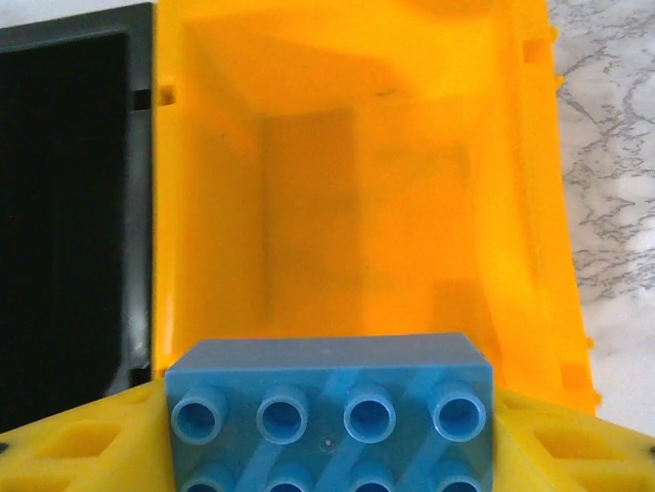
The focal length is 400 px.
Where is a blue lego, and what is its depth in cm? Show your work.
Position in the image: (328, 405)
Endpoints: (169, 413), (492, 413)
Size in pixels = 492 - 169 = 323 px
True size: about 6.1 cm
Distance from the camera = focal length * true size / size in pixels = 400 * 6.1 / 323 = 7.6 cm
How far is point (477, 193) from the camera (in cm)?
17.6
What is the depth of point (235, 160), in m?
0.164
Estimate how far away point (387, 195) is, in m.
0.188
